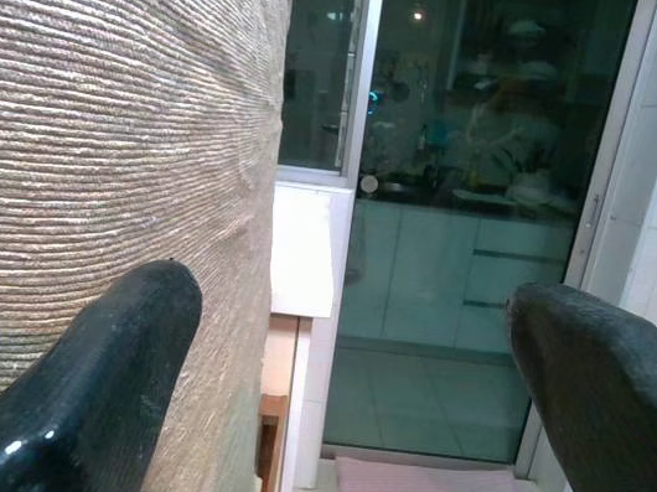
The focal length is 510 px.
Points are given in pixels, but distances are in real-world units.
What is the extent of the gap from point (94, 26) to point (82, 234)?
0.04 m

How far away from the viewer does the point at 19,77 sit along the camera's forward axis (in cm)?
8.0

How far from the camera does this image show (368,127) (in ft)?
3.81

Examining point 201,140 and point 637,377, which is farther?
point 201,140

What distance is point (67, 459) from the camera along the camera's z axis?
0.182 ft

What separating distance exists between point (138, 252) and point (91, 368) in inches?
1.86

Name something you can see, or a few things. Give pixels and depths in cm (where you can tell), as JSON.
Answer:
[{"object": "glass door", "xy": [470, 197]}, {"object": "cloth", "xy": [124, 136], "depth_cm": 9.6}]

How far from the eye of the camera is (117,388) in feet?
0.21

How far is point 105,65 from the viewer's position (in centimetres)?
8.8

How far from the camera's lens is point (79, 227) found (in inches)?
3.70

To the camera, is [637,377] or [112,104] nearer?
[637,377]

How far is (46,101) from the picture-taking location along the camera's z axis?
0.08 metres

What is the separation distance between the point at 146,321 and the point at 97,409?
0.68 inches

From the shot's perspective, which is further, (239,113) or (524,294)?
(239,113)

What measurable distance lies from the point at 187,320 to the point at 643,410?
0.236ft

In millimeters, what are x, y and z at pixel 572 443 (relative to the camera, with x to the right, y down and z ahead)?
(38, 31, 80)

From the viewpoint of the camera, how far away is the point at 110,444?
0.207 ft

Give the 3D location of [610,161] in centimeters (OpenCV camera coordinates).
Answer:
(60.8, -18.1, 110.4)
